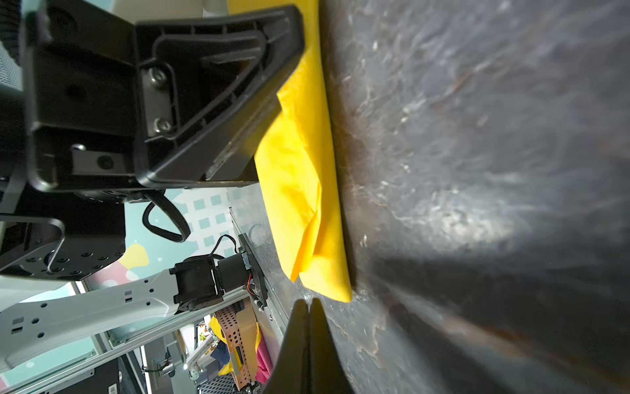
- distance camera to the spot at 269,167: 103 mm.
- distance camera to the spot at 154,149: 91 mm.
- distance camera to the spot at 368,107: 72 mm.
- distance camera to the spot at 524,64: 38 mm.
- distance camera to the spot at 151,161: 90 mm.
